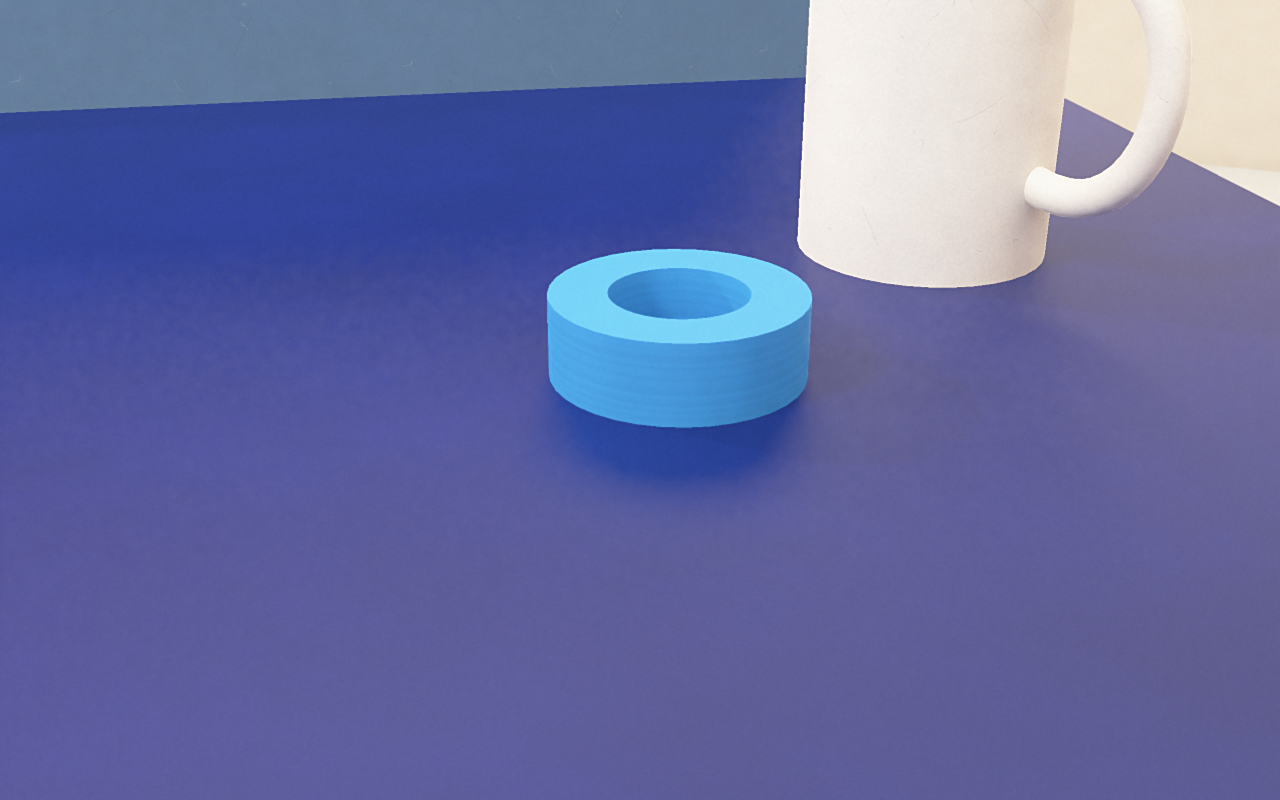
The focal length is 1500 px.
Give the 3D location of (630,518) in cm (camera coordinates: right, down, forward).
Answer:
(-0.2, 2.2, 27.8)

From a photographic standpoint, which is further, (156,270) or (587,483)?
(156,270)

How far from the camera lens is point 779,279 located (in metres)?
0.34

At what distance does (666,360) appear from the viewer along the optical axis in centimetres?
30.6

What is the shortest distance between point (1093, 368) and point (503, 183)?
0.20 m

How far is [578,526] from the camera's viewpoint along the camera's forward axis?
0.28 metres

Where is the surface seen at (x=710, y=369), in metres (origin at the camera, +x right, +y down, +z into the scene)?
(0.015, -0.006, 0.308)

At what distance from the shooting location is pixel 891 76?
370 millimetres

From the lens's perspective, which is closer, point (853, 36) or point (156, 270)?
point (853, 36)

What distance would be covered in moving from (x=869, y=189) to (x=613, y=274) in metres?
0.08

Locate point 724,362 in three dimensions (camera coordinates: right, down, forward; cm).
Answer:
(1.7, -0.8, 30.8)

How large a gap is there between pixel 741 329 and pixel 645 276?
0.134ft

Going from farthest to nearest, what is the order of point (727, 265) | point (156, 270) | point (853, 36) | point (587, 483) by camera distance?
1. point (156, 270)
2. point (853, 36)
3. point (727, 265)
4. point (587, 483)

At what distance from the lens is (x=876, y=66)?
37.1 cm

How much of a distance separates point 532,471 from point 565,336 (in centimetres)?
3.7

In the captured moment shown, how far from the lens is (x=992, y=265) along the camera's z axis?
0.39m

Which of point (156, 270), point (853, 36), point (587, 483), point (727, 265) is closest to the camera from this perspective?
point (587, 483)

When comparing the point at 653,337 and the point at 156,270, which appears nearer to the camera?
the point at 653,337

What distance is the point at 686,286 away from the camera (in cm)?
34.7

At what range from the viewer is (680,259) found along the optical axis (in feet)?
1.15

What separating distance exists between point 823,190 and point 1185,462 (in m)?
0.13

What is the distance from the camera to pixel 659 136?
0.52m

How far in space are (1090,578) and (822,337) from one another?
114mm
